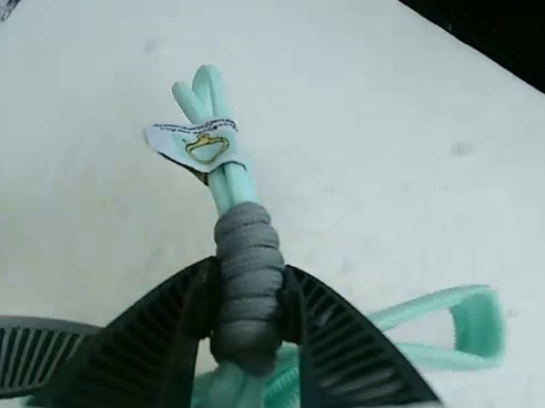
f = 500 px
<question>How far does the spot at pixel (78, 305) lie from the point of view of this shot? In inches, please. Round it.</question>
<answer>14in</answer>
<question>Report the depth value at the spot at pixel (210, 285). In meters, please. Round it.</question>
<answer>0.13m</answer>
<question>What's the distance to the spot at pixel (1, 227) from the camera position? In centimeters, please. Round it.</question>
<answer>36cm</answer>
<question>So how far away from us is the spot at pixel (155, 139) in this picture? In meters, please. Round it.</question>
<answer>0.16m</answer>
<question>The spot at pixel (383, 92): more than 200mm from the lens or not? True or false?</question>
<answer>true</answer>
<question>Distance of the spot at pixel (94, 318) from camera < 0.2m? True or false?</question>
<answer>false</answer>
